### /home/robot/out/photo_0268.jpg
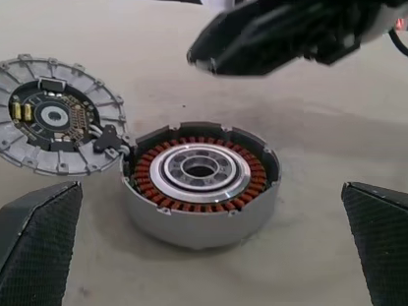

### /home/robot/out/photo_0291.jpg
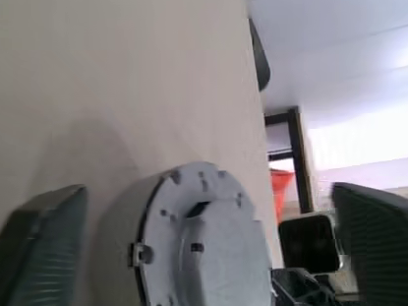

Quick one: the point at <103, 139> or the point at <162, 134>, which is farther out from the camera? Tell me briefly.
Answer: The point at <162, 134> is the farther one.
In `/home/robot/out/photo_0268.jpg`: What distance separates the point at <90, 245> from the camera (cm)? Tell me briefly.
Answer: That's 20.7 cm.
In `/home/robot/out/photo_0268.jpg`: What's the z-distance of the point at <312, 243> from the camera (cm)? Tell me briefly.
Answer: Roughly 21.7 cm.
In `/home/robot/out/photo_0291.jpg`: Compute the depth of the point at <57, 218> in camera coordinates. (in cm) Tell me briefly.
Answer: The camera is 7.6 cm from the point at <57, 218>.
